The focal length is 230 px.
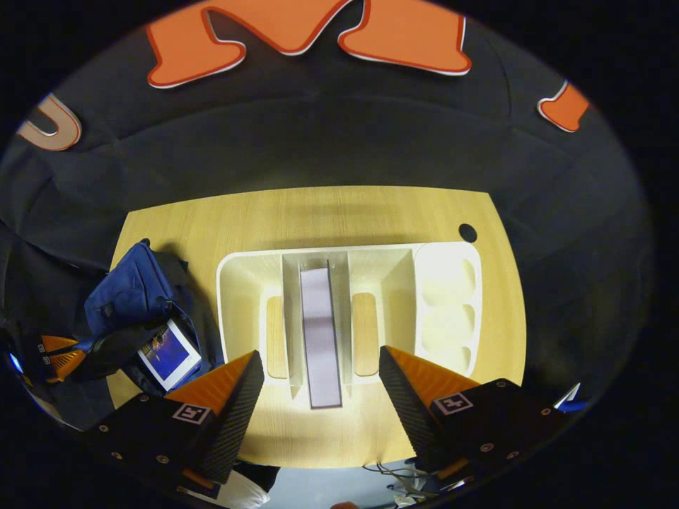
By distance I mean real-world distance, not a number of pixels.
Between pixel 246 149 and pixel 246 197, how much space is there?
0.206 m

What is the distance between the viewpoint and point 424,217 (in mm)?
511

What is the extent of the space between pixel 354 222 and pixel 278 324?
0.288m

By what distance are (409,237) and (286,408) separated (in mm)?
481

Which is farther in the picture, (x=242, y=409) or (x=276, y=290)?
(x=276, y=290)

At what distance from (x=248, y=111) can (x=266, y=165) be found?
15.5 cm

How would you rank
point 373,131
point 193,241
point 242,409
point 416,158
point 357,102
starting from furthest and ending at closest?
point 193,241, point 416,158, point 373,131, point 357,102, point 242,409

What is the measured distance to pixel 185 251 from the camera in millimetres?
447

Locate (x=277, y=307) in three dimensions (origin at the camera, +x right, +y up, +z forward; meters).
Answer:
(-0.116, -0.115, 0.410)

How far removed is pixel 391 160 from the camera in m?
0.388

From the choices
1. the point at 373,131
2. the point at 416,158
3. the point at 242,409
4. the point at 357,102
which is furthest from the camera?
the point at 416,158

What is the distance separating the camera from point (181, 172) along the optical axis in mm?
346

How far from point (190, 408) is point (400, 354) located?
0.122 metres

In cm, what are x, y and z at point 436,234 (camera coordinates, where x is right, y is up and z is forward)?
(22.8, 5.4, 49.8)

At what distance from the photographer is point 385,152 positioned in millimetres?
360

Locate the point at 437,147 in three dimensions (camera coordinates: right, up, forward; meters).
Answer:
(0.178, 0.211, 0.332)

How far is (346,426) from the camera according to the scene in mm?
328

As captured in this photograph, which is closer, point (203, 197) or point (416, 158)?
point (416, 158)

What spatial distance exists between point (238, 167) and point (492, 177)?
56.4 centimetres

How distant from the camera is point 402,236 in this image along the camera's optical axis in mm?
489

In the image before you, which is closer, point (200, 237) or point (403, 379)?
point (403, 379)

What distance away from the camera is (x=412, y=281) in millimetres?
283

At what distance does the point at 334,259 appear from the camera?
280mm
